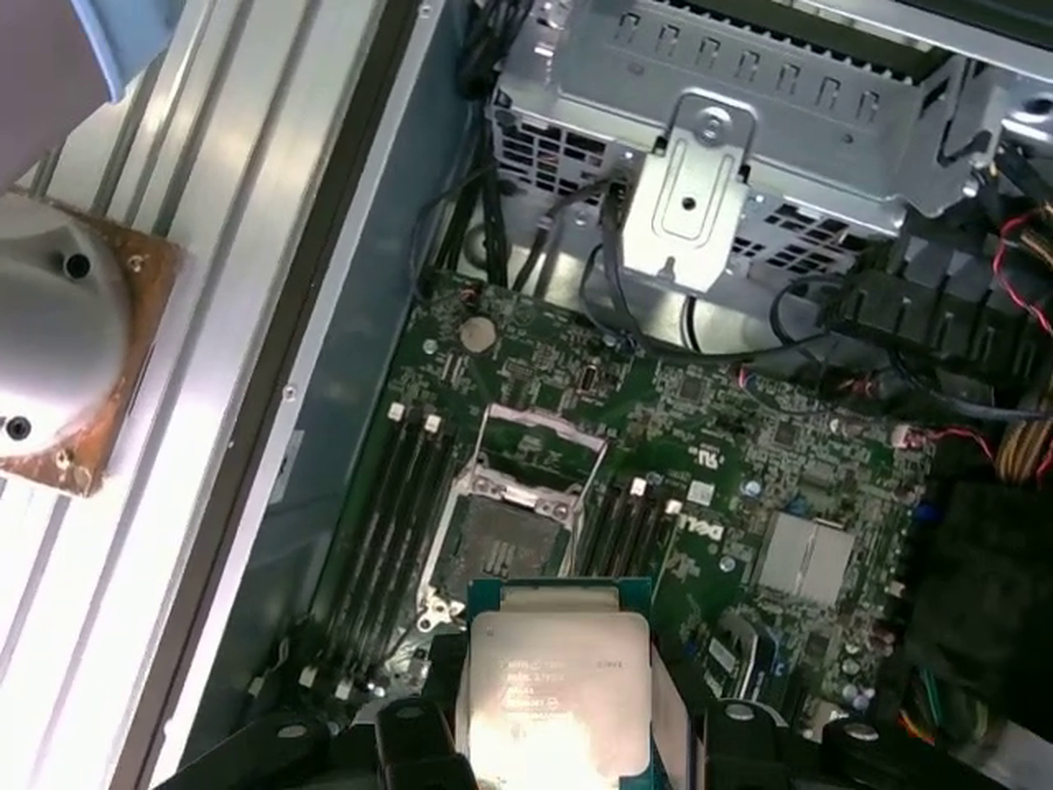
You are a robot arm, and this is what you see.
Side to side, the width of the metal bracket located at 688,198 is about 47 millimetres.
Seen from the camera, the metal bracket located at 688,198 lies at a depth of 290 millimetres.
The longest side of the metal bracket located at 688,198 is approximately 87 millimetres.
The camera is separated from the motherboard by 364 millimetres.
distance from the metal bracket located at 688,198 to the motherboard located at 535,448 is roughly 153 millimetres
